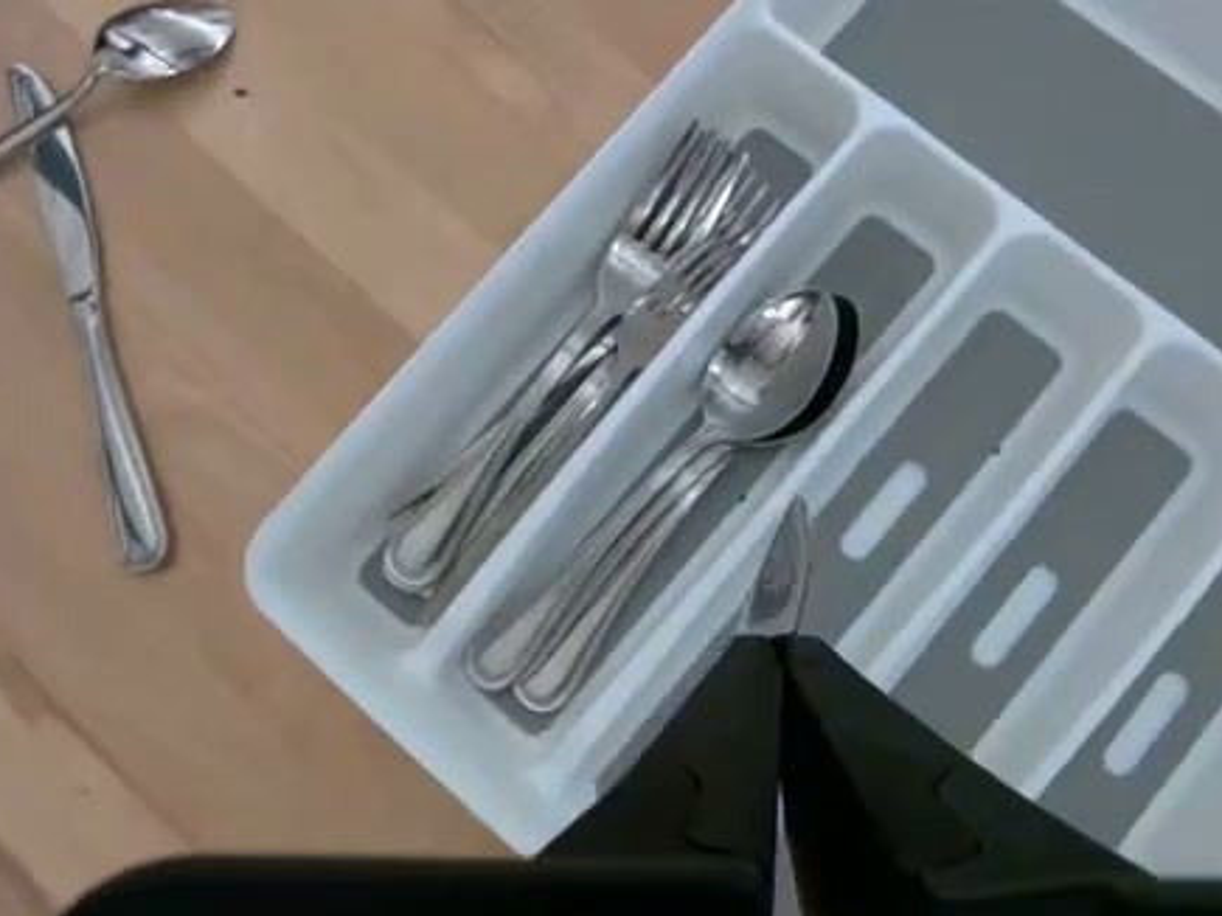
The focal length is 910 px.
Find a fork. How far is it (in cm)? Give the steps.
Position in the image: (675, 214)
Endpoints: (393, 583), (729, 141)
Span in pixels = √((729 − 393)² + (583 − 141)²) = 555 px
Real span ≈ 19.7 cm
Depth = focal length × real span ÷ span in pixels = 910 × 19.7 ÷ 555 = 32.3 cm
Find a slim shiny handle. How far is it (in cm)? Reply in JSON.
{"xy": [139, 521], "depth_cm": 33.8}
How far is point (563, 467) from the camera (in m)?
0.306
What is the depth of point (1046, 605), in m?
0.321
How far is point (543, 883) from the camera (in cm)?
3.4
